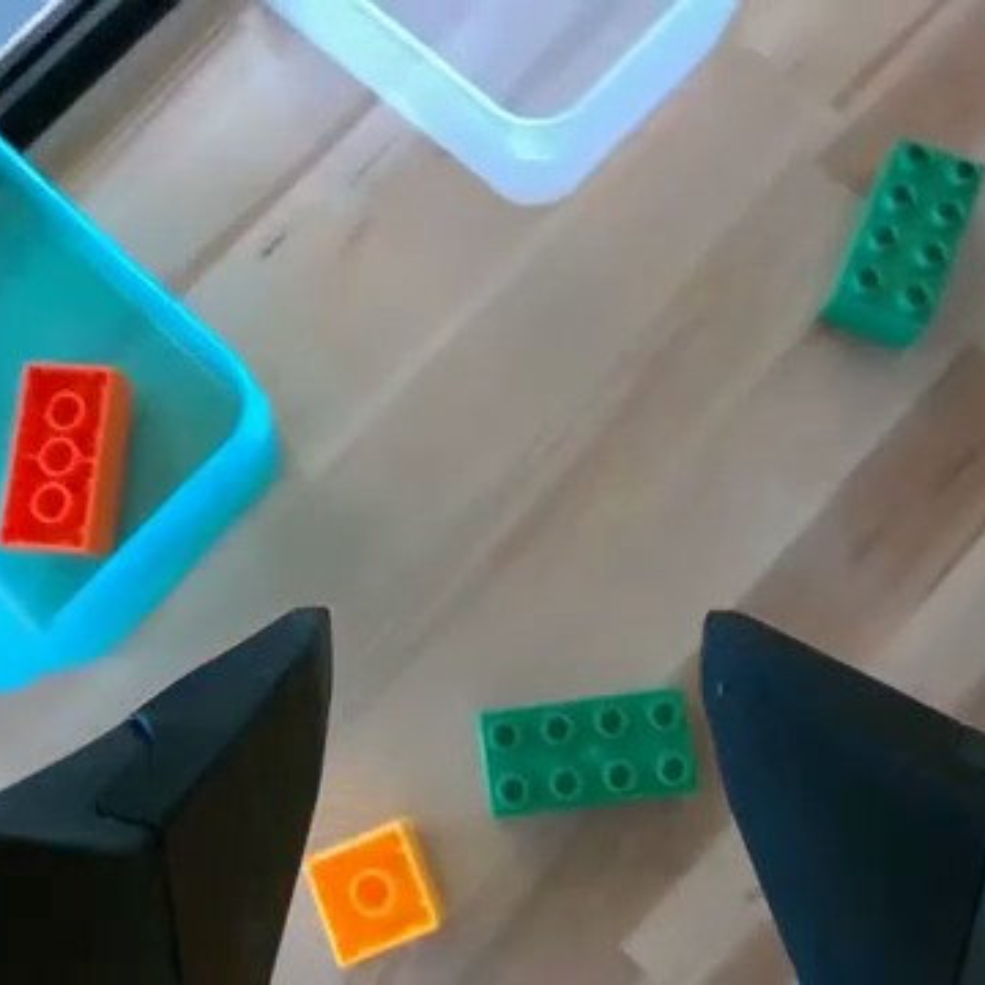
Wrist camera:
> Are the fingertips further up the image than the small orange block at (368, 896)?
Yes.
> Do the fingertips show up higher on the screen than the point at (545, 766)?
Yes.
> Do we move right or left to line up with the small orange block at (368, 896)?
Left.
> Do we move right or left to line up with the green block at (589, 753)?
Right.
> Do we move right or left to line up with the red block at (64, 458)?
Left.
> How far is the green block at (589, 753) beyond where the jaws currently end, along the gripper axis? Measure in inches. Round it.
5 in.
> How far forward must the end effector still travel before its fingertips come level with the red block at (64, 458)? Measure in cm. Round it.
20 cm.
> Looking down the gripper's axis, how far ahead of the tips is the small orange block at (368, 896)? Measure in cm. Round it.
11 cm.
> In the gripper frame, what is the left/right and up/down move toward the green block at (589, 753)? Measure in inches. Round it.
1 in to the right; 4 in down.
